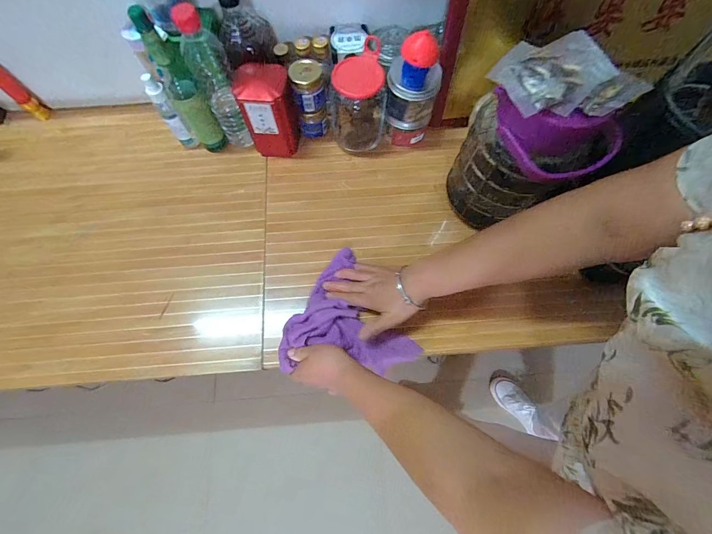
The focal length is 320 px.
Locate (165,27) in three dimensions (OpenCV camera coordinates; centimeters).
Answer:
(-28.2, -35.4, 47.5)

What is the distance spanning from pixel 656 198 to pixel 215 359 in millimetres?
566

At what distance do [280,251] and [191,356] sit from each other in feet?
0.712

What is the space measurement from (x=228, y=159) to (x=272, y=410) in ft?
3.078

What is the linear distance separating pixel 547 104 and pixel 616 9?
334mm

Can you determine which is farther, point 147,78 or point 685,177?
point 147,78

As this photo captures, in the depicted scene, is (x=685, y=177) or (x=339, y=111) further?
(x=339, y=111)

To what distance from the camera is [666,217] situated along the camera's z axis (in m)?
0.273

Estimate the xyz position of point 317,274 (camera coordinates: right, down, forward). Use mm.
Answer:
(-66, 14, 549)

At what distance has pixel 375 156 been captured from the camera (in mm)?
623

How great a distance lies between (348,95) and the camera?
19.84 inches

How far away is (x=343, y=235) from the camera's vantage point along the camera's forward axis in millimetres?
573

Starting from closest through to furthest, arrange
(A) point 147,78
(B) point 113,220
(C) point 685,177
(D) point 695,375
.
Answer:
(D) point 695,375 < (C) point 685,177 < (A) point 147,78 < (B) point 113,220

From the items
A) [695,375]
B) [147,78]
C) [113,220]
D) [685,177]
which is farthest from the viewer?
[113,220]

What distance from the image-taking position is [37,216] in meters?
0.580

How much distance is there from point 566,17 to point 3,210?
101.7cm

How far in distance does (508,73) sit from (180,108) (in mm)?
501

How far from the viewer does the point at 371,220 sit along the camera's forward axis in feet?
1.906

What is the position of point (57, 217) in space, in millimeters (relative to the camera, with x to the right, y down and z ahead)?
(-535, -89, 577)

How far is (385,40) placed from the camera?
1.771 ft

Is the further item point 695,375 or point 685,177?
point 685,177

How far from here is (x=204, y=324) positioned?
1.705ft

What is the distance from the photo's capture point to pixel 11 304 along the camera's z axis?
0.531 metres
